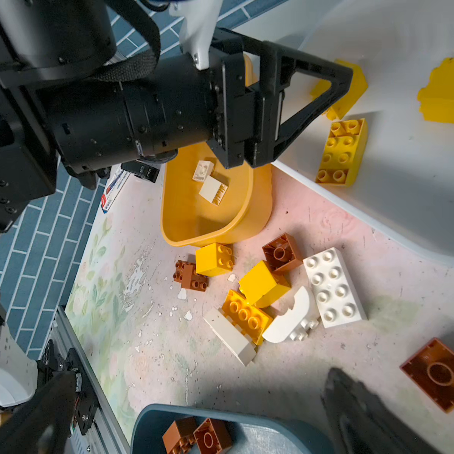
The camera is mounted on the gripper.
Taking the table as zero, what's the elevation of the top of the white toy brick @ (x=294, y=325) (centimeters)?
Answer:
around 3.3 centimeters
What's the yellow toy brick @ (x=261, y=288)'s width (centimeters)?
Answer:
around 4.1 centimeters
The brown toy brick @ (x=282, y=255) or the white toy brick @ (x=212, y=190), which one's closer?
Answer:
the brown toy brick
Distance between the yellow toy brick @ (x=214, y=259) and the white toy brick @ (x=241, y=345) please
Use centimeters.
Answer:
around 10.2 centimeters
